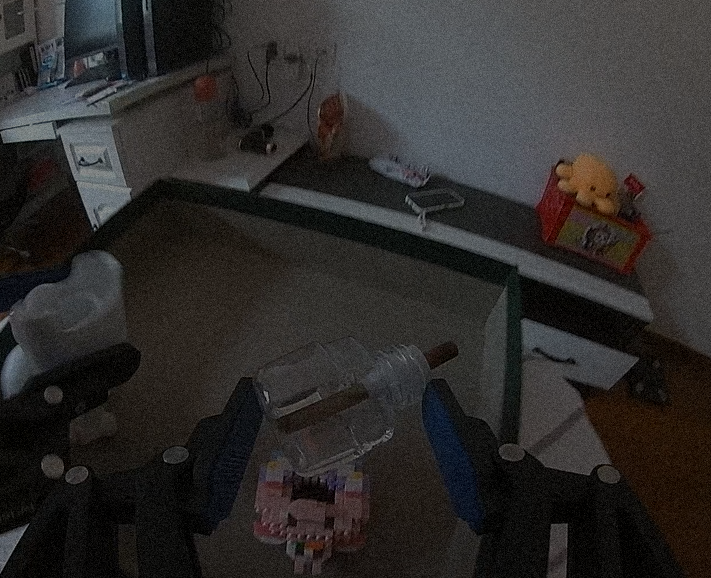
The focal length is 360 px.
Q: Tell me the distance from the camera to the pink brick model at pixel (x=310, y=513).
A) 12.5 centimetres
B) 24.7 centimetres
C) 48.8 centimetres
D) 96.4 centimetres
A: A
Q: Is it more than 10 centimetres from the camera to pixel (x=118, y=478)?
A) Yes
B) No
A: B
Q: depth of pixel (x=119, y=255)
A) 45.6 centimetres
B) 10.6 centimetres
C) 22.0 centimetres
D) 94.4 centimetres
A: C
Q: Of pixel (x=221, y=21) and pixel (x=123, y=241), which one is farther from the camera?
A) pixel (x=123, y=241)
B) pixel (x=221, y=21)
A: B
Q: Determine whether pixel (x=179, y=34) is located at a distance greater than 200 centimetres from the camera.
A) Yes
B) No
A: B
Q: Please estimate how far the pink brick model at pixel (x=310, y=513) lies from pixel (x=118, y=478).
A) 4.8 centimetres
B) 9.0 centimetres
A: B
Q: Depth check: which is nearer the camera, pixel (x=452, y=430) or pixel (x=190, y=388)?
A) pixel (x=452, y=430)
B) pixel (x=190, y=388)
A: A
